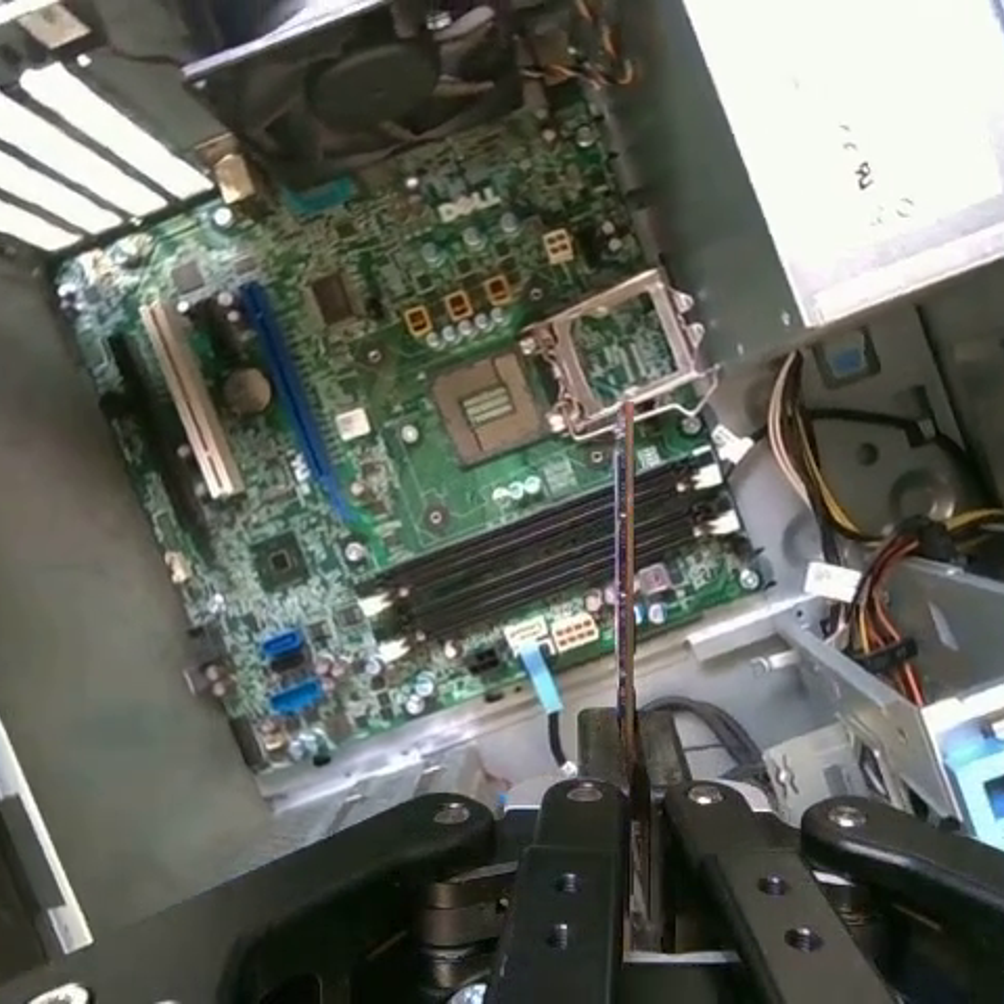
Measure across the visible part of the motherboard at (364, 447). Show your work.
Physical span ≈ 25.0 cm
Opposite edges: (153, 521), (698, 332)
Span in pixels = sqrt((698 - 153)^2 + (521 - 332)^2) = 577 px
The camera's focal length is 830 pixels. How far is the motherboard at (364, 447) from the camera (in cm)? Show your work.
Distance from the camera = focal length * physical span / span in pixels = 830 * 25.0 / 577 = 36.0 cm
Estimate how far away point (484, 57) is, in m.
0.265
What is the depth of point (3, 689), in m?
0.254
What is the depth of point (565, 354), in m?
0.353
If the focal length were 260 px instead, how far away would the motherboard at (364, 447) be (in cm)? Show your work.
Distance from the camera = focal length * physical span / span in pixels = 260 * 25.0 / 577 = 11.3 cm
